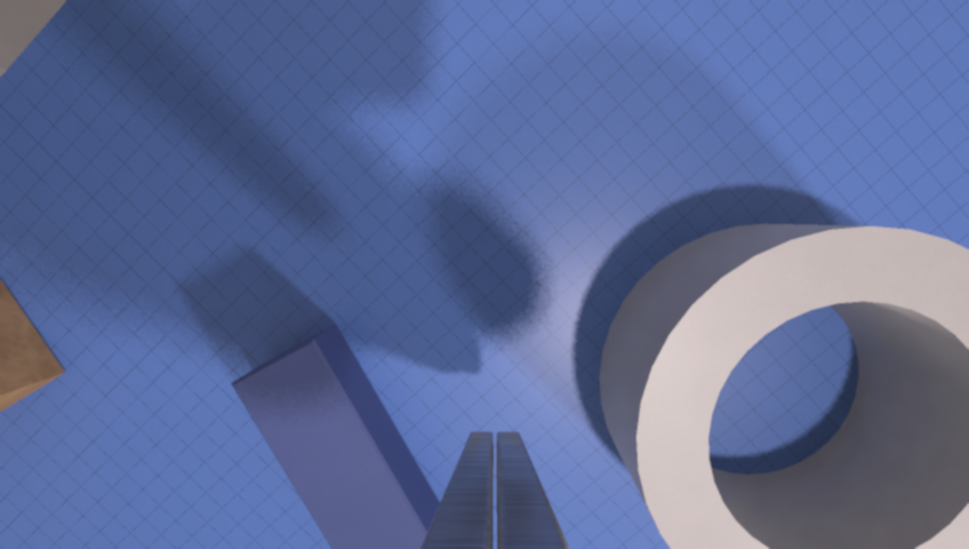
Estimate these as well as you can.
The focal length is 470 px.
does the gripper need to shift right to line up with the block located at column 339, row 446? no
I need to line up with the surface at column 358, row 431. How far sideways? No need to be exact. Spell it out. forty-six millimetres left
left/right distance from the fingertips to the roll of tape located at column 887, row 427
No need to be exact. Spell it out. one hundred thirty-three millimetres right
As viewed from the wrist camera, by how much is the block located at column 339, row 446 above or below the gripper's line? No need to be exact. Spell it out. fourteen millimetres down
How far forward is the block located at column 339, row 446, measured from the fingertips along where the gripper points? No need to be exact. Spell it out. twenty-four millimetres
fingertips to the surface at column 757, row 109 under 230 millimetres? yes
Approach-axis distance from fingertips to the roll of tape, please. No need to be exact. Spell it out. twenty-nine millimetres
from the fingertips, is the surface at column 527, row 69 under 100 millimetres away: no
